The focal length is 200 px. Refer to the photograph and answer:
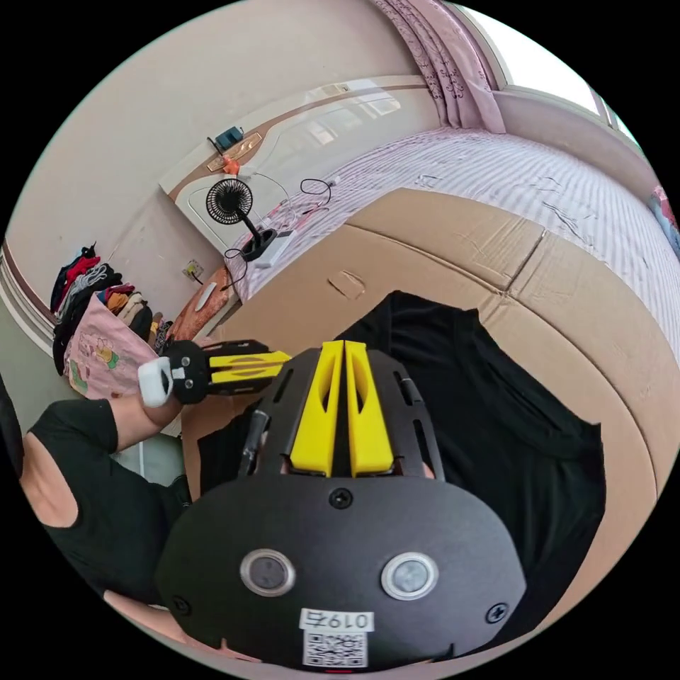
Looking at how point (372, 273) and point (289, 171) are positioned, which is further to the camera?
point (289, 171)

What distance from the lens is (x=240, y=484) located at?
0.149 feet

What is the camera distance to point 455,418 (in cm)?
25.4

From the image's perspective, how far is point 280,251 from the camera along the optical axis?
0.816 metres

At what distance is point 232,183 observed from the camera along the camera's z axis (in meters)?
0.670

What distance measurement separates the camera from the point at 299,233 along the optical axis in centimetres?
84.6

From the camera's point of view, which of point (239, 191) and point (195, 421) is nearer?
point (195, 421)

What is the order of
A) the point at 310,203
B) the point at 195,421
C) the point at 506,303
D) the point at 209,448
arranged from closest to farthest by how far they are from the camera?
the point at 506,303, the point at 209,448, the point at 195,421, the point at 310,203

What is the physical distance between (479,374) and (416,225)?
481mm

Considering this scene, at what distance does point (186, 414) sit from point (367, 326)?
0.698 m

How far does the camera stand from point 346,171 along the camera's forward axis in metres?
1.107

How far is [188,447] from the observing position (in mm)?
481

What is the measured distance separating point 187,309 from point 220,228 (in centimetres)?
63.6

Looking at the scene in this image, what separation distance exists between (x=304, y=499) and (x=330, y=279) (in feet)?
1.840

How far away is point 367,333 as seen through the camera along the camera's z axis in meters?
0.389

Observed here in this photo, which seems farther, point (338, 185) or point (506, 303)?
point (338, 185)

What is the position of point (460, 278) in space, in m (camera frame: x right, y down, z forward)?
(0.260, -0.143, 0.376)

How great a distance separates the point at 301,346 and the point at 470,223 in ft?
1.903

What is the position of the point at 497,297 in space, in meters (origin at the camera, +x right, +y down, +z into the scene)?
(0.312, -0.092, 0.318)

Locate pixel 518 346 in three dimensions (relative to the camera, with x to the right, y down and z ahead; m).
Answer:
(0.305, 0.005, 0.262)

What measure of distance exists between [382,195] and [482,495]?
3.309 feet

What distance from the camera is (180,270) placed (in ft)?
3.994

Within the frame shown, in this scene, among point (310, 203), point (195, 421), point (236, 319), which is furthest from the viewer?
point (310, 203)
